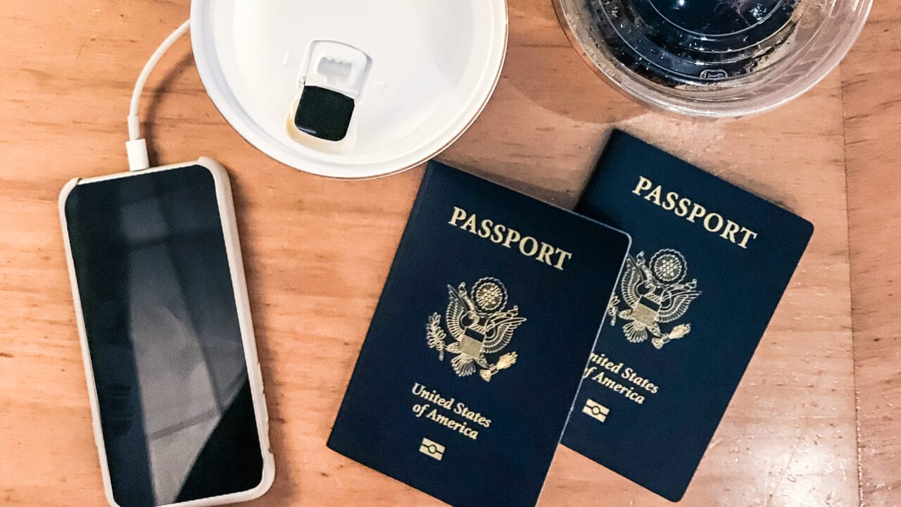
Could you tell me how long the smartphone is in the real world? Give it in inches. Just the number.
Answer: 5.4
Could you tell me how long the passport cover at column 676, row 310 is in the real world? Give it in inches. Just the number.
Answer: 5.2
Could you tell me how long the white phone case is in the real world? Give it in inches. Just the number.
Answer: 5.5
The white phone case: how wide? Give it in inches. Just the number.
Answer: 2.7
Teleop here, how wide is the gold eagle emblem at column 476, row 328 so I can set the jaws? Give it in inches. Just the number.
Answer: 1.6
